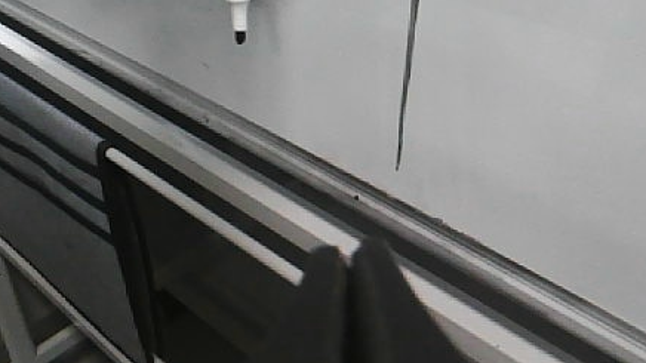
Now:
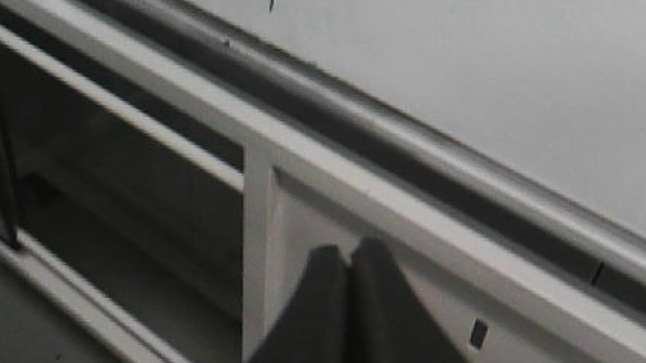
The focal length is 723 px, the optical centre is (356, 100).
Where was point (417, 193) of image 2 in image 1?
[549, 348]
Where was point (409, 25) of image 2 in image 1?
[533, 187]
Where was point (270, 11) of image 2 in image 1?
[397, 167]
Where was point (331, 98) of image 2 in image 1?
[458, 252]
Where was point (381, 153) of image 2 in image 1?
[510, 307]
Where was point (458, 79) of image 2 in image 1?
[586, 240]
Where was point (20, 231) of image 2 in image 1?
[157, 360]
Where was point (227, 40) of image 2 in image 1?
[357, 195]
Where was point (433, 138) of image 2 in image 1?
[563, 296]
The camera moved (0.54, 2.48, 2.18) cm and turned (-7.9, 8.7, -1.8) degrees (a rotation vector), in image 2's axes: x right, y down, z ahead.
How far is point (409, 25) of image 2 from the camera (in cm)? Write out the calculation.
In image 1: (533, 187)
Lens distortion: small
Without the rotation = (533, 187) rotated by (7.9, -8.7, 1.8) degrees = (418, 89)
Parallax in y = 89 − 25 = 64 px
Pixels from centre = 89 − 100 = -11 px
Depth = (focal length × move down − pixels from centre × move ahead) / parallax = (723 × 2.48 − (-11) × 2.18) / 64 = (1793.04 − (-23.98)) / 64 = 1817.02 / 64 = 28.4 cm
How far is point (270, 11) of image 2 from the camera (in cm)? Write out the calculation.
In image 1: (397, 167)
Lens distortion: small
Without the rotation = (397, 167) rotated by (7.9, -8.7, 1.8) degrees = (286, 66)
Parallax in y = 66 − 11 = 55 px
Pixels from centre = 66 − 100 = -34 px
Depth = (focal length × move down − pixels from centre × move ahead) / parallax = (723 × 2.48 − (-34) × 2.18) / 55 = (1793.04 − (-74.12)) / 55 = 1867.16 / 55 = 33.9 cm
